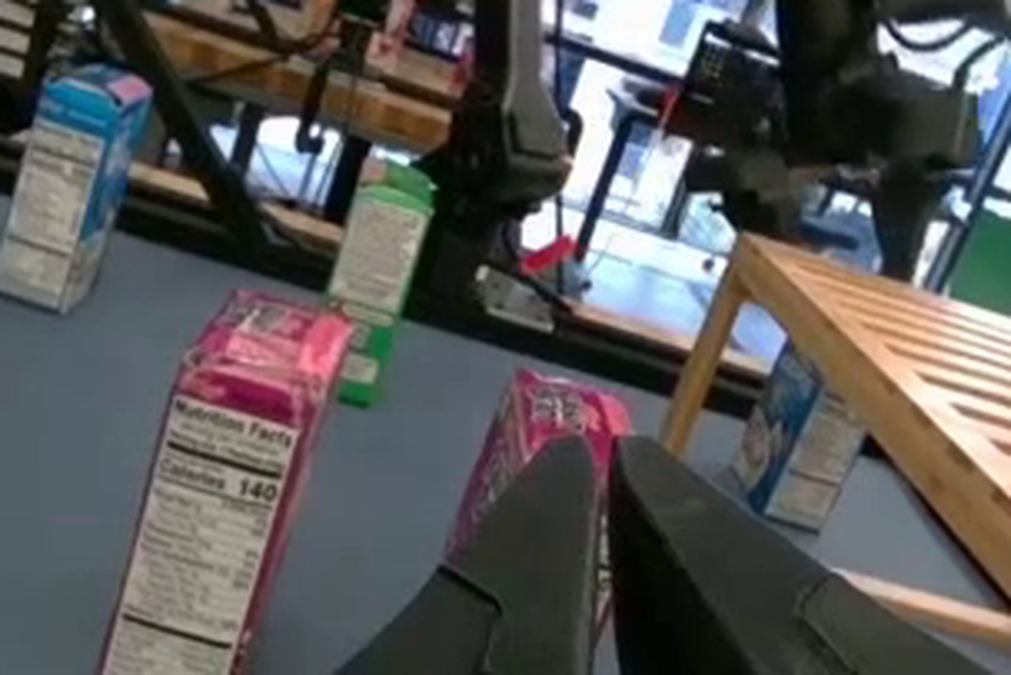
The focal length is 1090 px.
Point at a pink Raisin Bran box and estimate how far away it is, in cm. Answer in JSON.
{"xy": [264, 360], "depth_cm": 30.1}
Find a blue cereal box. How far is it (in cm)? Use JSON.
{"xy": [94, 101], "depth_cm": 54.6}
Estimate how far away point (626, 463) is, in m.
0.10
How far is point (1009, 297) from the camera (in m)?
4.63
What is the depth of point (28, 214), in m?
0.56
